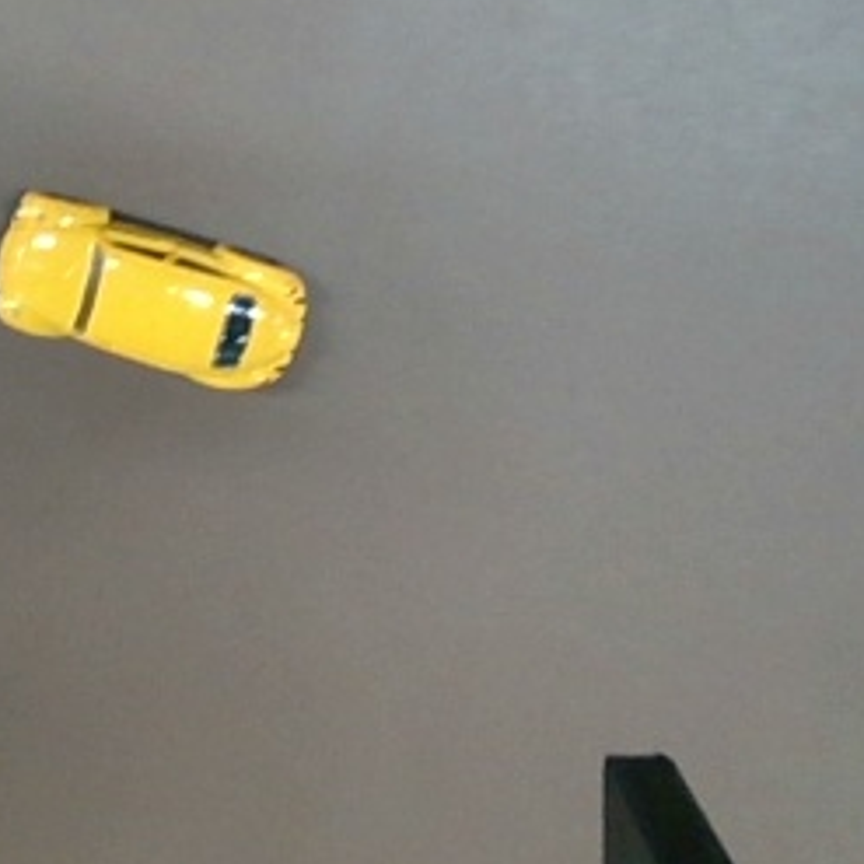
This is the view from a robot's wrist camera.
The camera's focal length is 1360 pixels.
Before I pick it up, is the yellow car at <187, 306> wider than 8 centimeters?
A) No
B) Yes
A
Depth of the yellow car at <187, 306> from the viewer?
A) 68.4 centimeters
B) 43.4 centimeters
B
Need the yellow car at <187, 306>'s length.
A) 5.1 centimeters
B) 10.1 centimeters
B
